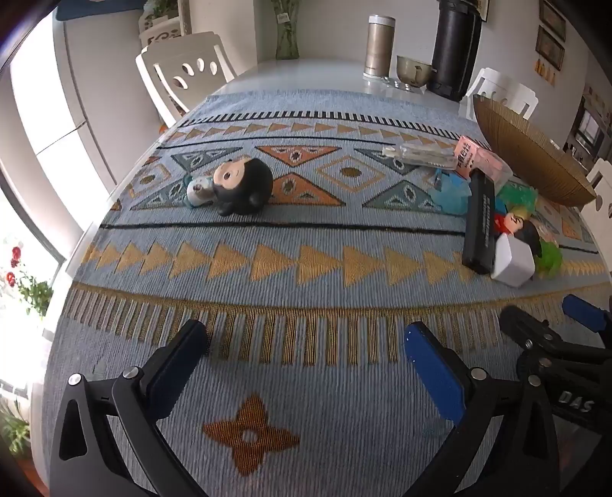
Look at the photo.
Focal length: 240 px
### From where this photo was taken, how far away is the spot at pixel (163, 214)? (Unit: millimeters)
Estimated at 161 millimeters.

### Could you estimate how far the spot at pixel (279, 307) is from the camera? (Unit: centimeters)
Roughly 12.0 centimeters from the viewpoint.

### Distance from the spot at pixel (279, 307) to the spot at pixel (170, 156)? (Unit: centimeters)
Roughly 21.4 centimeters.

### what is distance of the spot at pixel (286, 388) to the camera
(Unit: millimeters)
It's roughly 95 millimeters from the lens.

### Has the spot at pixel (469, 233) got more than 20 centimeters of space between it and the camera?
no

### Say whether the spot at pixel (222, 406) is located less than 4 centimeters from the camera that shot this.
no

